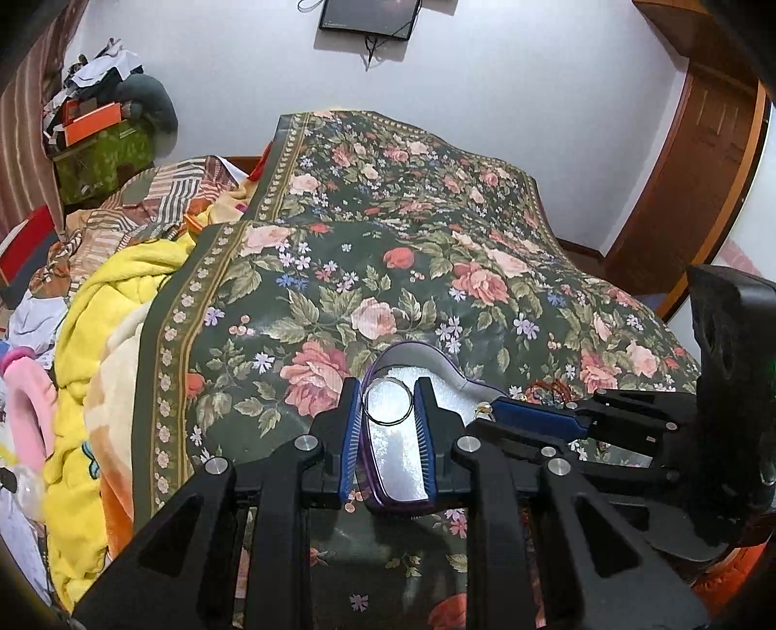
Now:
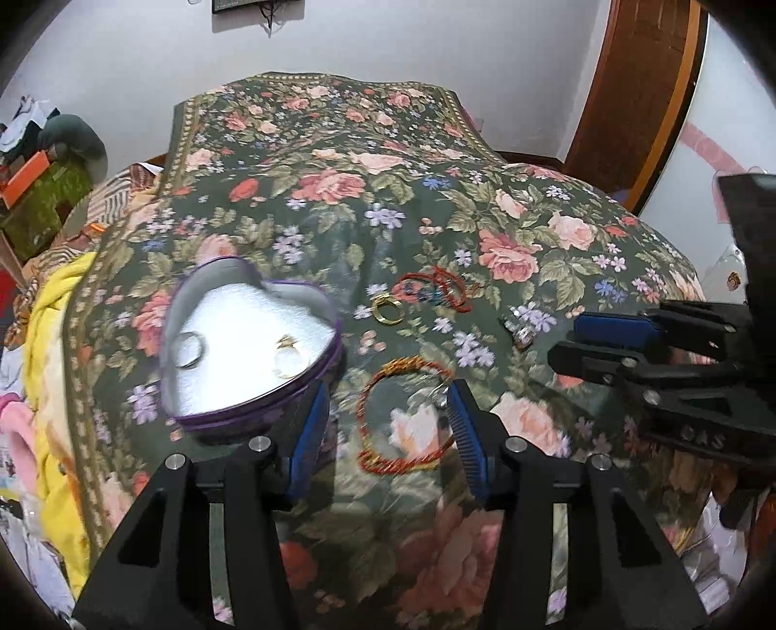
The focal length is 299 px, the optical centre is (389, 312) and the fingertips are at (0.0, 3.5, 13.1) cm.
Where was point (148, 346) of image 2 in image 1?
[301, 404]
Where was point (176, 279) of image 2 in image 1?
[329, 335]
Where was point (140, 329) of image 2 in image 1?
[292, 383]
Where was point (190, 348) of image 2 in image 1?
[381, 424]
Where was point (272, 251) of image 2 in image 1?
[435, 336]
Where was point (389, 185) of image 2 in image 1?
[526, 295]
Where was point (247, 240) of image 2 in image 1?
[410, 317]
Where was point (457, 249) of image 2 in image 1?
[567, 364]
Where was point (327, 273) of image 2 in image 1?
[482, 370]
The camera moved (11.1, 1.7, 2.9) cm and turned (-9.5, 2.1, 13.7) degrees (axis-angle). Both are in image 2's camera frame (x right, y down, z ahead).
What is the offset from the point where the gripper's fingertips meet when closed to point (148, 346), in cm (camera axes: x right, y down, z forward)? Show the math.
In image 1: (301, 404)
Lens distortion: too large to triangulate
Depth ≈ 14.9 cm
Right of the camera ≈ -16.0 cm
Down from the camera ≈ 2.2 cm
Offset = (right, down, depth) − fingertips = (-16.0, 2.2, 14.9) − (0.0, 3.5, 13.1) = (-16.0, -1.3, 1.8) cm
Between the fingers? no
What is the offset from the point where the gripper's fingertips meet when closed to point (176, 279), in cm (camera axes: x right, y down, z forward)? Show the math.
In image 1: (329, 335)
Lens distortion: too large to triangulate
Depth ≈ 18.3 cm
Right of the camera ≈ -16.1 cm
Down from the camera ≈ -2.5 cm
Offset = (right, down, depth) − fingertips = (-16.1, -2.5, 18.3) − (0.0, 3.5, 13.1) = (-16.1, -6.0, 5.2) cm
Between the fingers? no
